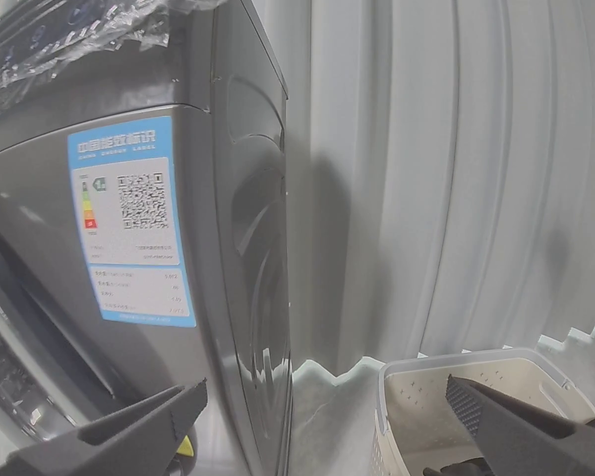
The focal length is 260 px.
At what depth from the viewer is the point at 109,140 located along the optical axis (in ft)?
0.350

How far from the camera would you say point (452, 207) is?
0.680 m

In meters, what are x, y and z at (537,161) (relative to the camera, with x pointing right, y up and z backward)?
(0.719, 0.247, -0.573)

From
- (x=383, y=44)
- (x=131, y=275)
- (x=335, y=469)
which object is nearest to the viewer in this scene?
(x=131, y=275)

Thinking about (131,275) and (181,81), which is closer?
(181,81)

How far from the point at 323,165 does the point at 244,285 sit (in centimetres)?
51.4

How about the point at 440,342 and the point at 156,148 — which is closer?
the point at 156,148

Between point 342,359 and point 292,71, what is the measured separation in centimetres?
83.2

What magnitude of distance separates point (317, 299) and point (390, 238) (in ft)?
0.929

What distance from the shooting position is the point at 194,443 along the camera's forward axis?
0.564 feet

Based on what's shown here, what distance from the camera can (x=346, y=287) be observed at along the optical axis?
2.238 feet

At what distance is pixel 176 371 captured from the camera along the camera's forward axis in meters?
0.147

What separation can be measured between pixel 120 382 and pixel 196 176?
16.5cm

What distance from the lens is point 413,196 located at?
65.2 cm

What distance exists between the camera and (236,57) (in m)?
0.156

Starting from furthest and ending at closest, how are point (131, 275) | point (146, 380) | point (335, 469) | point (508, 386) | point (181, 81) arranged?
point (335, 469)
point (508, 386)
point (146, 380)
point (131, 275)
point (181, 81)

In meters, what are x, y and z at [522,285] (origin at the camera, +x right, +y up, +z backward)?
(0.763, -0.156, -0.678)

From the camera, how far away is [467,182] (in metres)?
0.639

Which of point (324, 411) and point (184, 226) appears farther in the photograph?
point (324, 411)

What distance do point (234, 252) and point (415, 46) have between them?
724mm

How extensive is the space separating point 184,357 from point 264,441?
0.189 meters

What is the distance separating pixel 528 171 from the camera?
1.958 ft

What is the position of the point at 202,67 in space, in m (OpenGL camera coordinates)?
(-0.048, 0.085, -0.112)
